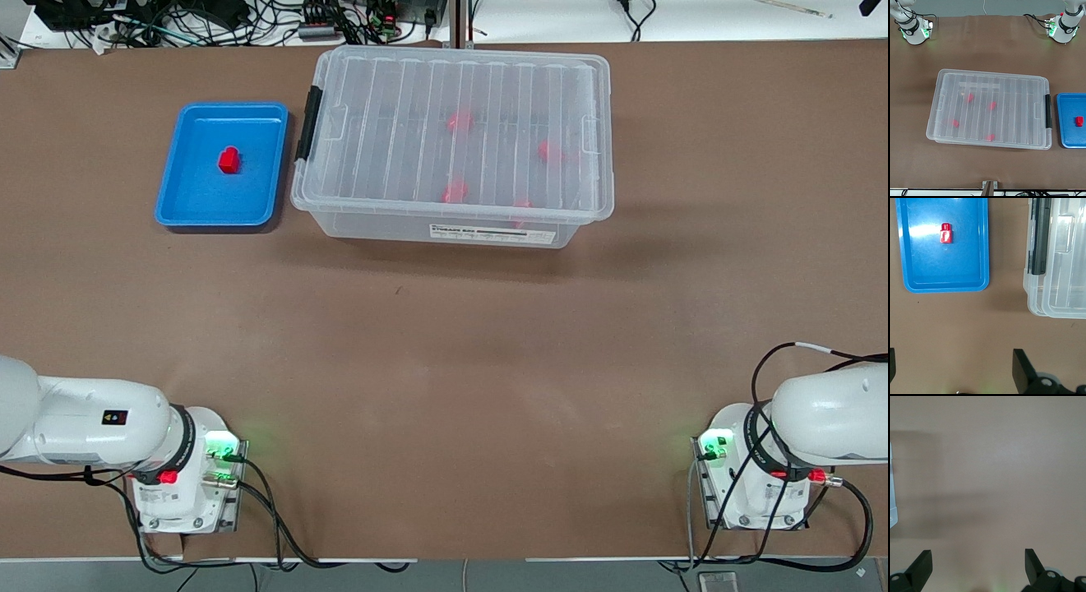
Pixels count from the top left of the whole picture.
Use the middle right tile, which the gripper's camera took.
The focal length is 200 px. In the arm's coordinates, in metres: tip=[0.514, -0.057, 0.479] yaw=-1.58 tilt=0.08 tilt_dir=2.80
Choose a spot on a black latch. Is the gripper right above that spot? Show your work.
Black latch: pixel (1041, 234)
Going straight down, the gripper lands at: (967, 279)
Gap right in the image ~ 0.170 m
Gap up in the image ~ 0.123 m
Image right, in the arm's axes = (cos(yaw), sin(yaw)) = (cos(-1.58), sin(-1.58)) = (-0.009, -1.000)
Image up, in the arm's axes = (-sin(yaw), cos(yaw)) = (1.000, -0.009)
Move = gap right * image right + gap up * image up = 0.170 * (-0.009, -1.000) + 0.123 * (1.000, -0.009) = (0.121, -0.171) m
Target = tip + move = (0.514, -0.057) + (0.121, -0.171) = (0.635, -0.228) m
Distance to move = sqrt(0.121**2 + (-0.171)**2) = 0.209 m
Lined up (within 0.02 m)? 0.209 >= 0.02, so no
